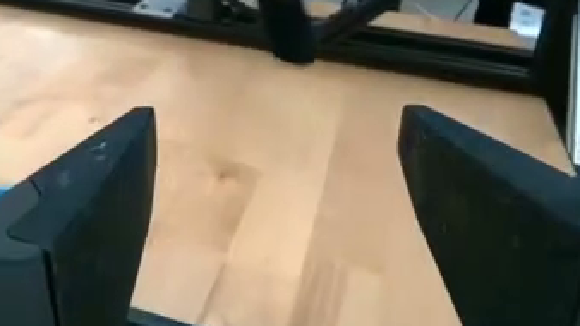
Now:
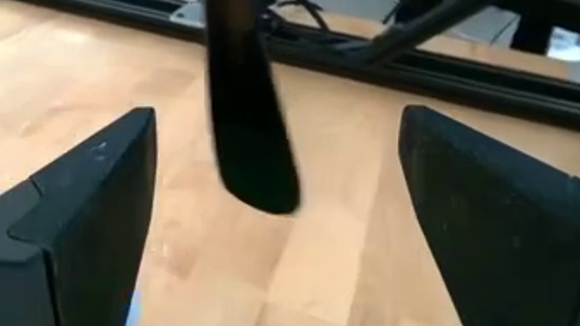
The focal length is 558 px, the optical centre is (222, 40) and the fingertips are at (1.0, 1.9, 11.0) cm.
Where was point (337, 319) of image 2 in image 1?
[291, 274]
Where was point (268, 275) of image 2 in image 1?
[228, 238]
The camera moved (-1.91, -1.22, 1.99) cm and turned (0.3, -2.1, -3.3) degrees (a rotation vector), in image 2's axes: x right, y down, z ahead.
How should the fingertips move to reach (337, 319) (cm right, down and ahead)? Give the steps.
Same point in image 1: (291, 274)
Lens distortion: small
Corrected for the turn = (291, 274) rotated by (-0.3, 2.1, 3.3) degrees = (298, 283)
Disparity in x = 298 - 337 = -39 px
Pixels from centre = 298 - 222 = 76 px
Depth = (focal length · move right - pixels from centre · move ahead) / disparity = (558 · (-1.91) - 76 · 1.99) / (-39) = (-1065.78 - 151.24) / (-39) = -1217.02 / (-39) = 31.2 cm
Right of the camera ≈ 6.5 cm
Down from the camera ≈ 15.7 cm
From the fingertips = (right, down, depth) - fingertips = (6.5, 15.7, 31.2) - (1.0, 1.9, 11.0) = (5.5, 13.8, 20.2) cm
Between the fingers? no
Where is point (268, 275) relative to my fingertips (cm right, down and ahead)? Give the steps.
Same point in image 1: (228, 238)
Lens distortion: small
Corrected for the turn = (228, 238) rotated by (-0.3, 2.1, 3.3) degrees = (237, 242)
Disparity in y = 242 - 275 = -33 px
Pixels from centre = 242 - 40 = 202 px
Depth = (focal length · move down - pixels from centre · move ahead) / disparity = (558 · (-1.22) - 202 · 1.99) / (-33) = (-680.76 - 401.98) / (-33) = -1082.74 / (-33) = 32.8 cm
Right of the camera = (x - centre x) · depth / focal length = (268 - 222) · 32.8 / 558 = 2.7 cm
Down from the camera = (y - centre y) · depth / focal length = (275 - 40) · 32.8 / 558 = 13.8 cm
From the fingertips = (right, down, depth) - fingertips = (2.7, 13.8, 32.8) - (1.0, 1.9, 11.0) = (1.7, 11.9, 21.8) cm
Between the fingers? no
